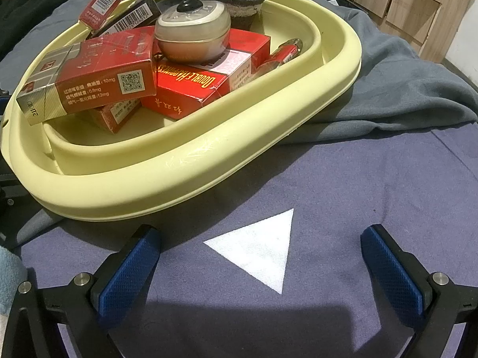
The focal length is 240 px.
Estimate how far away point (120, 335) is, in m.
0.072
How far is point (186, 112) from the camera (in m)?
0.132
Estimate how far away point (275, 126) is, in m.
0.104
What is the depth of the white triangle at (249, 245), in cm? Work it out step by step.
Actual span ≈ 3.7 cm
Opposite edges: (208, 240), (288, 251)
Apparent span = √((288 - 208)² + (251 - 240)²) = 81 px
Depth = focal length · actual span / apparent span = 240 · 3.7 / 81 = 11.0 cm
